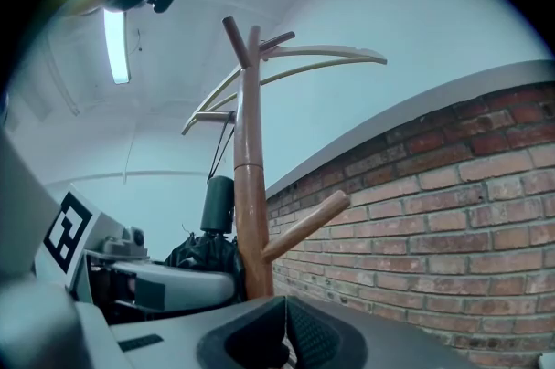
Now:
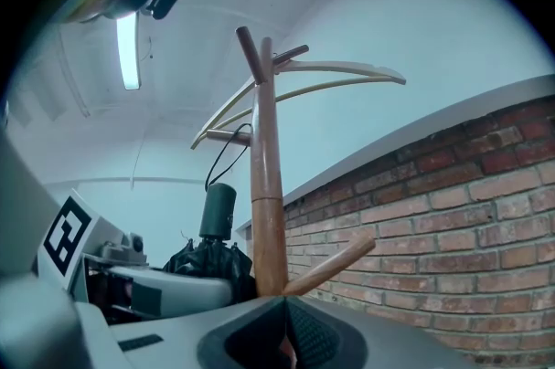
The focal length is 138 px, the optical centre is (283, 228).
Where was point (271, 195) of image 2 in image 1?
[251, 161]
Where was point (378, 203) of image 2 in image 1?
[369, 185]
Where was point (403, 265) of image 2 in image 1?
[394, 246]
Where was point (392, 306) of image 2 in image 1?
[384, 287]
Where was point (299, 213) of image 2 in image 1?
[292, 199]
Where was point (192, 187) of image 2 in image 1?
[187, 179]
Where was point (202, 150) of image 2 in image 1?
[194, 136]
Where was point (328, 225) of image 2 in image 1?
hidden
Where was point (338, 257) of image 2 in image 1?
[313, 214]
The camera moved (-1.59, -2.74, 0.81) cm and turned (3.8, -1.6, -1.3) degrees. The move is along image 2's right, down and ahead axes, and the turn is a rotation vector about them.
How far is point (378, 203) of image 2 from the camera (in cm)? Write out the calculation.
Same point in image 1: (369, 185)
Lens distortion: too large to triangulate
Depth by eye ~ 41.5 cm
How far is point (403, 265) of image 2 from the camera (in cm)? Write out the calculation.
Same point in image 1: (394, 246)
Lens distortion: too large to triangulate
Depth by eye ~ 34.0 cm
